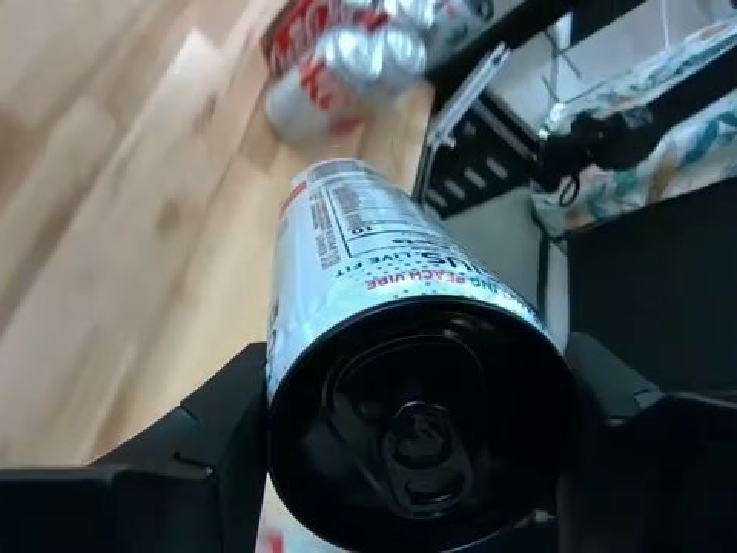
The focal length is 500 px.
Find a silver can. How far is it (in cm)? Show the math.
Location: (317, 108)
Endpoints: (282, 138), (375, 46)
Size in the image = sqrt((375 - 282)^2 + (138 - 46)^2) = 131 px
Physical size: about 12.8 cm
Depth = focal length * physical size / size in the image = 500 * 12.8 / 131 = 48.9 cm
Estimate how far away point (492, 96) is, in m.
0.741
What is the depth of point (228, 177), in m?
0.480
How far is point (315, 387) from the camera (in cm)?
8.0
